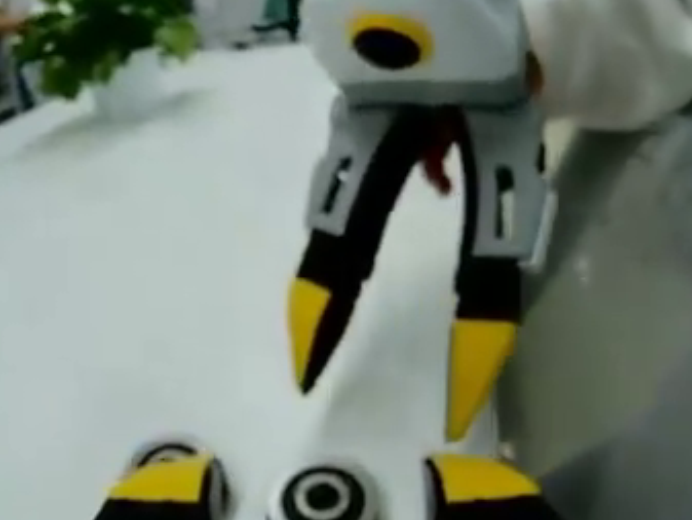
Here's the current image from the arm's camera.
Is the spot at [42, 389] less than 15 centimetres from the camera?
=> No
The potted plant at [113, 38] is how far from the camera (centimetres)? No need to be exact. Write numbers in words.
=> Sixty centimetres
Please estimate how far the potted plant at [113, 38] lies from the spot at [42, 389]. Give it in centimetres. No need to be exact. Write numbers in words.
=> Sixty-five centimetres
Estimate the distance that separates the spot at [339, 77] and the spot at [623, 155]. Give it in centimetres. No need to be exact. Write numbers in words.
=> Nineteen centimetres
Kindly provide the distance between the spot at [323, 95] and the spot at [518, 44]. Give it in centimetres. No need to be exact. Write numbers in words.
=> Sixty-nine centimetres
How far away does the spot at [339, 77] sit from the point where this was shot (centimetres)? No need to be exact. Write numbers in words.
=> Sixteen centimetres
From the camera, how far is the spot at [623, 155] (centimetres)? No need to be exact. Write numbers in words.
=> Twenty-two centimetres
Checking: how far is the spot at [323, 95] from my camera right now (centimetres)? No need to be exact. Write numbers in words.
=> Seventy-seven centimetres
